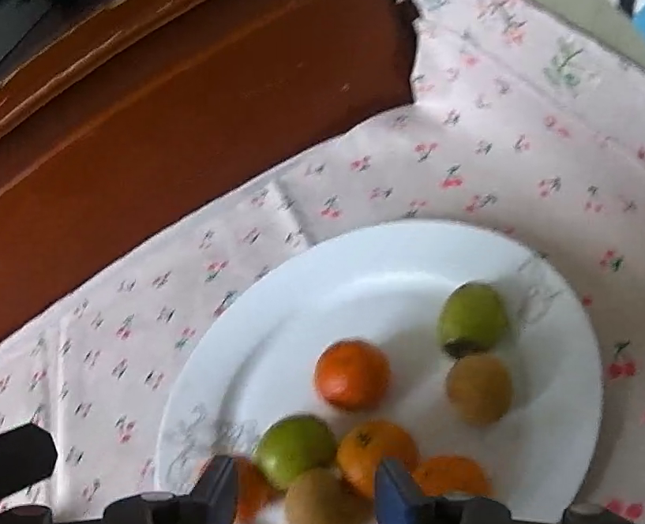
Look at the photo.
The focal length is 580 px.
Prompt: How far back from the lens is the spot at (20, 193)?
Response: 0.364 m

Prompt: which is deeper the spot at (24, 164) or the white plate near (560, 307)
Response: The spot at (24, 164)

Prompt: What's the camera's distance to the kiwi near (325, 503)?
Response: 0.203 m

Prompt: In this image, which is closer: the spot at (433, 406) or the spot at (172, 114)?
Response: The spot at (433, 406)

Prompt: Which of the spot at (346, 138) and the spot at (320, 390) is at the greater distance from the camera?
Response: The spot at (346, 138)

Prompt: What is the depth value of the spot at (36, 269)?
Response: 0.402 m

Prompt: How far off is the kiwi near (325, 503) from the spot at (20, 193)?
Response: 0.297 m

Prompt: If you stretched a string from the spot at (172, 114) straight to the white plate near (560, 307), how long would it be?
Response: 0.266 m

